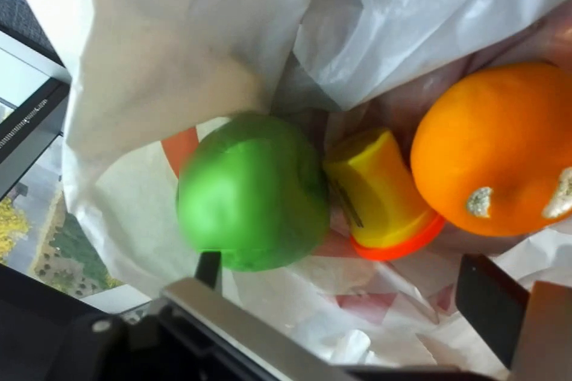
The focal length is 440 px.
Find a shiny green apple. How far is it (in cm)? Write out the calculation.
Location: (253, 194)
Edges: (230, 119), (270, 269)
Span in the image = √((270 - 230)² + (269 - 119)²) = 155 px
Real span ≈ 6.7 cm
Distance from the camera = focal length · real span / span in the image = 440 · 6.7 / 155 = 19.0 cm
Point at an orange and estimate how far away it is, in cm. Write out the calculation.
Location: (512, 149)
Edges: (479, 72), (548, 225)
Span in the image = √((548 - 479)² + (225 - 72)²) = 168 px
Real span ≈ 6.7 cm
Distance from the camera = focal length · real span / span in the image = 440 · 6.7 / 168 = 17.5 cm
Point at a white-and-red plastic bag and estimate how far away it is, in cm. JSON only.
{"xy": [172, 77], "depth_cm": 17.3}
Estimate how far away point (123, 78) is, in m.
0.167
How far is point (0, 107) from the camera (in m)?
1.227
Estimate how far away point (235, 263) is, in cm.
19.0
